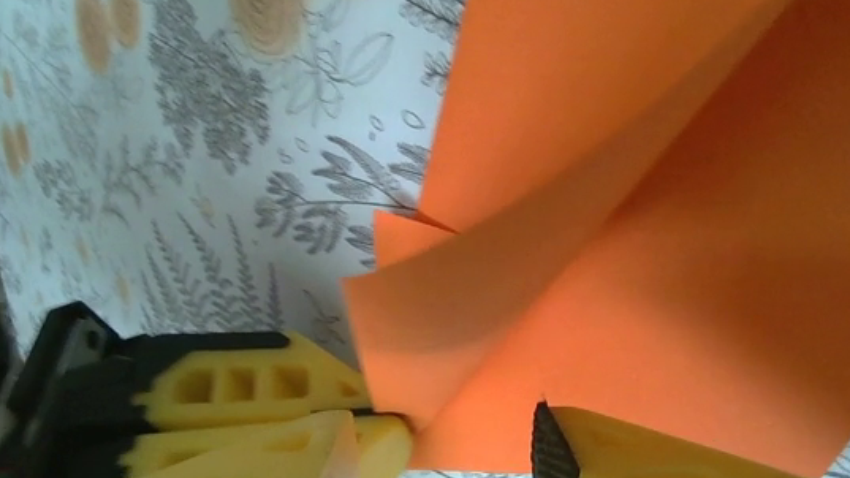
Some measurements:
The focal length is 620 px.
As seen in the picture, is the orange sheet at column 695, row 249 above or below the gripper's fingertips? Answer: above
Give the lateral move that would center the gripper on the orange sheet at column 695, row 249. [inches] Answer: 1.6 in right
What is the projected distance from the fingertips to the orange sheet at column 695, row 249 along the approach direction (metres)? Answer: 0.021 m
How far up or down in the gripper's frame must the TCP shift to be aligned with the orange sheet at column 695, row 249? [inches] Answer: 0.8 in up
